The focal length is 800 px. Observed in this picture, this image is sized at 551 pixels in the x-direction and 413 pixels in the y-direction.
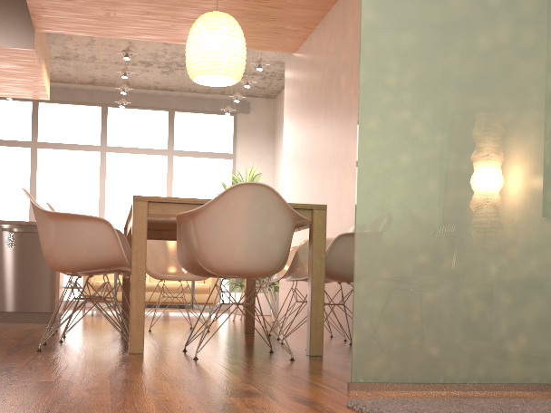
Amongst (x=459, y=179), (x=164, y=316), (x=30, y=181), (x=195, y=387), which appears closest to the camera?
(x=195, y=387)

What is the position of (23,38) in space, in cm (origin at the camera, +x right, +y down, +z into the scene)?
(-244, -161, 787)

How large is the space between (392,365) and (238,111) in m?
10.2

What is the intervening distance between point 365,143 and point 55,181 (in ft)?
32.5

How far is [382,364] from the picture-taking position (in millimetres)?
2791

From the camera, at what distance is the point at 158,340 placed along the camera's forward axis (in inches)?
200

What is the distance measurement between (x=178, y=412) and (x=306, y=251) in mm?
3164

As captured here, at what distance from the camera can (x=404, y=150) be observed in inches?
114

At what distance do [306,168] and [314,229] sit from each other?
3442 millimetres

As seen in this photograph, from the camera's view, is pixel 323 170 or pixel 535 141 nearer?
pixel 535 141

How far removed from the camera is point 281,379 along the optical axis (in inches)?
119

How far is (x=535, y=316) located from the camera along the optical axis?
2930 mm

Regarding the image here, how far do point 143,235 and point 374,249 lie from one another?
1.62 m

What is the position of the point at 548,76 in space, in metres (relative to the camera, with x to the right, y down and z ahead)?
(1.01, -0.47, 3.03)

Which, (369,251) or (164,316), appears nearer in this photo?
(369,251)

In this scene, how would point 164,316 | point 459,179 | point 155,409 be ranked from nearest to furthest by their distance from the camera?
point 155,409, point 459,179, point 164,316

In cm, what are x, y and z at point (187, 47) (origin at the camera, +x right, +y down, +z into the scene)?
(-59, -106, 548)

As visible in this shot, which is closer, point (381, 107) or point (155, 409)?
point (155, 409)

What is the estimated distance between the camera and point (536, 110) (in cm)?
301

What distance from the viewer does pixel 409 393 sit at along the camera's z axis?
8.93 ft

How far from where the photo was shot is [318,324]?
4232 mm

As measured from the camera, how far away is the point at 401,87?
9.53 ft

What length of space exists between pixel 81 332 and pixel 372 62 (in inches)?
143
